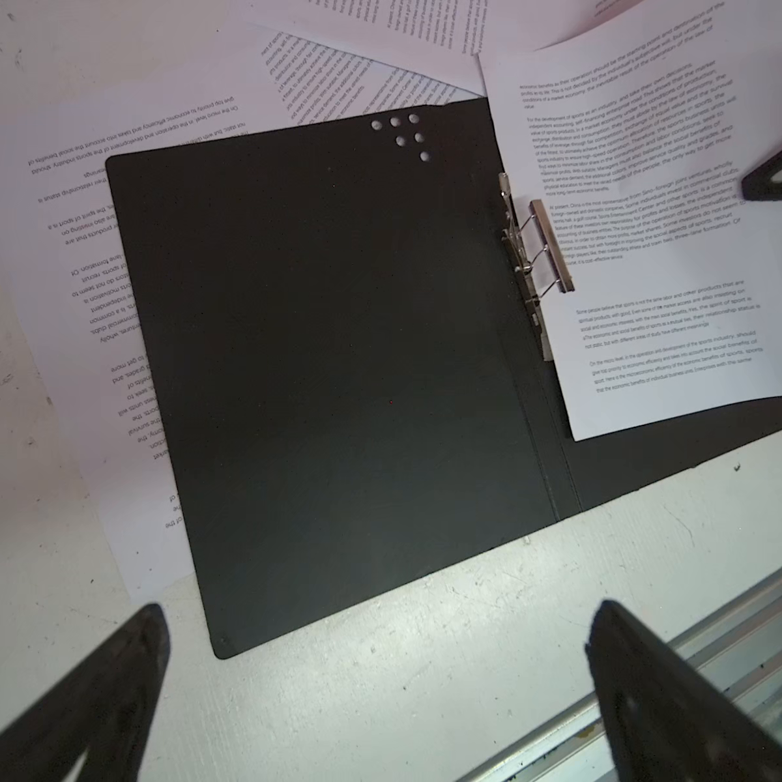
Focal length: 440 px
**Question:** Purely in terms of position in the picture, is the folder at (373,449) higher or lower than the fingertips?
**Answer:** higher

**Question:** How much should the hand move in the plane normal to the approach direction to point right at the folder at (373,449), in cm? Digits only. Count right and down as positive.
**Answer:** (0.3, 7.9)

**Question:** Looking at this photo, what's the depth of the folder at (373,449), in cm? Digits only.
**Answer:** 29.2

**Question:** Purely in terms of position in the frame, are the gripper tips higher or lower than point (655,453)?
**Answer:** lower

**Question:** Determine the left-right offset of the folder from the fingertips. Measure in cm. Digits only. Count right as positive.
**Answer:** 0.3

